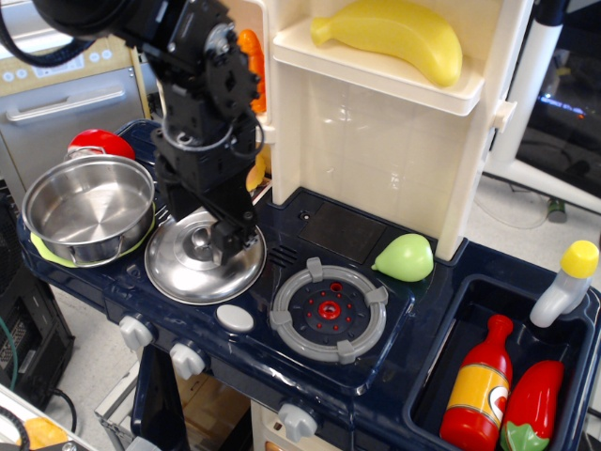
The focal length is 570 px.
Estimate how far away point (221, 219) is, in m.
0.371
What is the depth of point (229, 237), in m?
0.366
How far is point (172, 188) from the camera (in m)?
0.399
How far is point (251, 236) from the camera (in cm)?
36.5
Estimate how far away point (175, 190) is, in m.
0.403
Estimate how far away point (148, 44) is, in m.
0.238
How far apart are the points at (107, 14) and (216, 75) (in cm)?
8.4
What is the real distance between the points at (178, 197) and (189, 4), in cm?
19.0
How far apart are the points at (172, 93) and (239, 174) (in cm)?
8.1
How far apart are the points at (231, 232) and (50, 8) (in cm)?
18.6
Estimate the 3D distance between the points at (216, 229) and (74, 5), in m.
0.185
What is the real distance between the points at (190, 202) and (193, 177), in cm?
7.8
